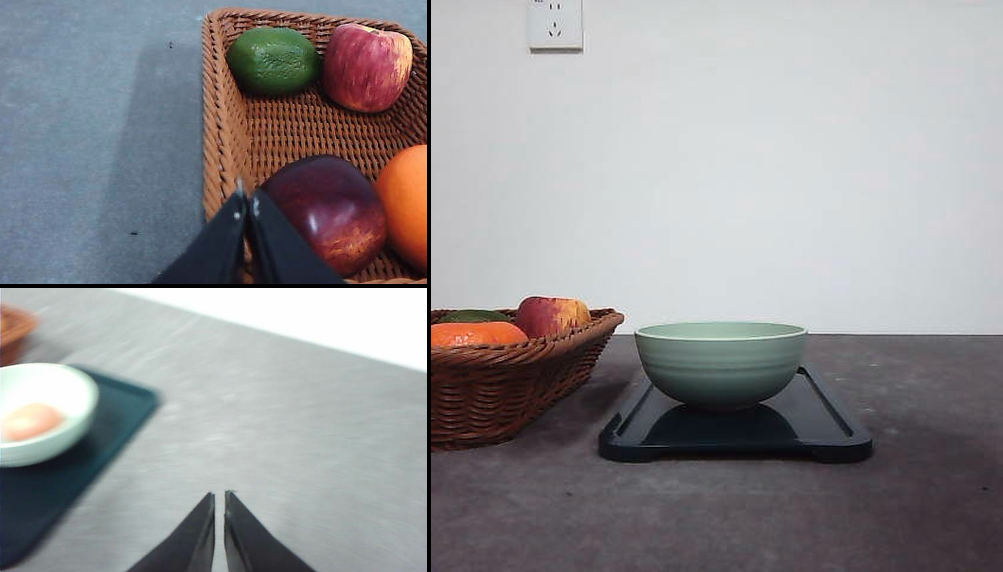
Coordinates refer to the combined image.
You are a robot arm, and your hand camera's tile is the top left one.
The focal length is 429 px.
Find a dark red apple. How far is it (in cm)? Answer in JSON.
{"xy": [333, 211], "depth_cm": 19.6}
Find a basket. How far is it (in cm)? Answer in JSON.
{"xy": [221, 121], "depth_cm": 24.7}
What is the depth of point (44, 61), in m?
0.406
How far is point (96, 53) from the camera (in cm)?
42.9
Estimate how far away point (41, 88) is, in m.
0.367
